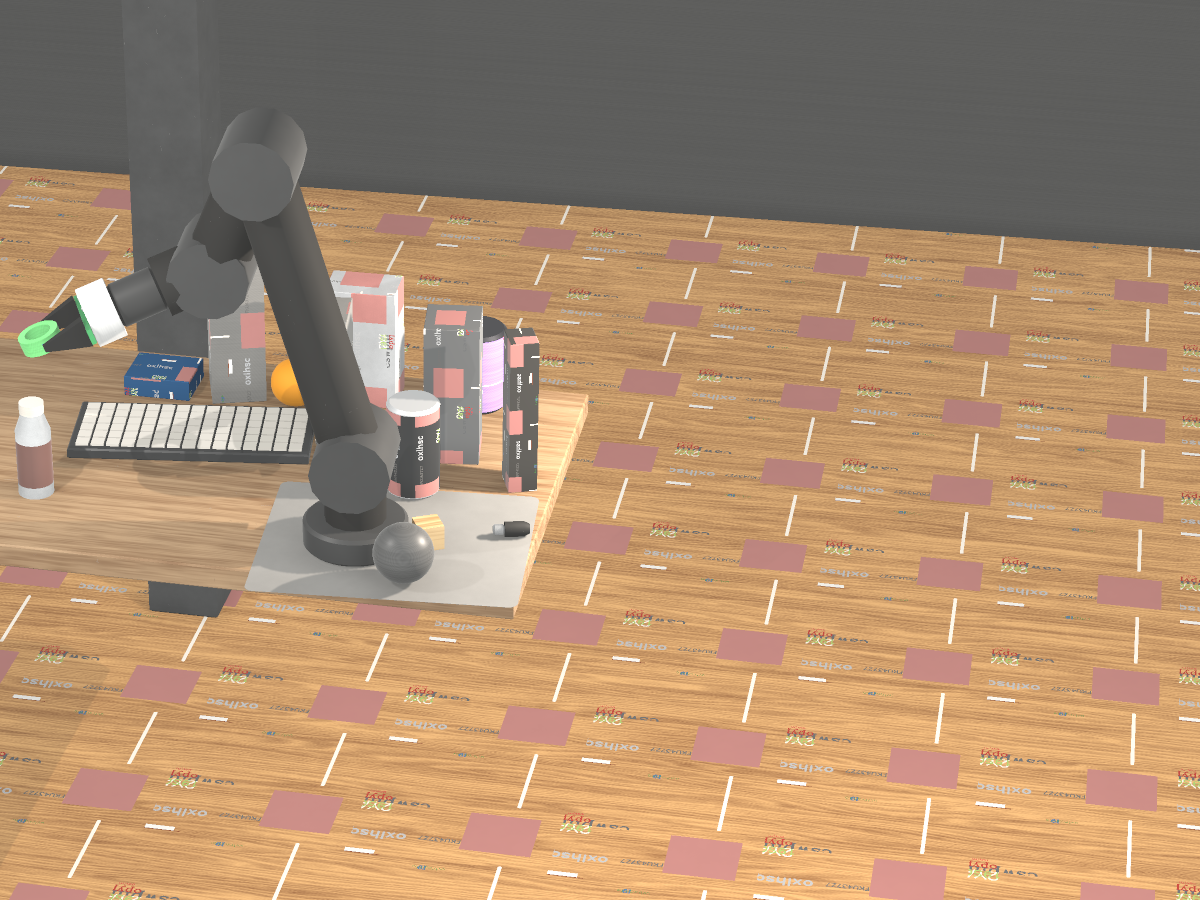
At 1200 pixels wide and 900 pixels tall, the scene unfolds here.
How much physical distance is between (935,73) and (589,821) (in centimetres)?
232.3

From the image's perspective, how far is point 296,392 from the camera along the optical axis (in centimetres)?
419.7

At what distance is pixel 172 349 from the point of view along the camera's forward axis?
17.021 feet

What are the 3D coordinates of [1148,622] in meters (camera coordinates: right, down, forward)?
(0.915, 0.288, 5.477)

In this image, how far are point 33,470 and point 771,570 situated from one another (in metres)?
1.902

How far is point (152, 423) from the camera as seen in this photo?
4143 mm

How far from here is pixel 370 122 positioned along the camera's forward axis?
271.43 inches

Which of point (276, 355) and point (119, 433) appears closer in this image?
point (119, 433)

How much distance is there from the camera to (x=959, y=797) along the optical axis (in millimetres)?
5004

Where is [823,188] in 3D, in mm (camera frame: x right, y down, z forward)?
(466, -545, 6845)

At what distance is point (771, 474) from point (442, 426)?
1893 mm

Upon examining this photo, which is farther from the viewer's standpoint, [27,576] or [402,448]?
[27,576]

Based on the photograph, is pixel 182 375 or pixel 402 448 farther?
pixel 182 375

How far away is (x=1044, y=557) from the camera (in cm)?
566.1

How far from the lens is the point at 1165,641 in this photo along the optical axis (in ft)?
17.798

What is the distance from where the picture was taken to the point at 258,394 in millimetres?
4235

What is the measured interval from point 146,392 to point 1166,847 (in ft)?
5.618
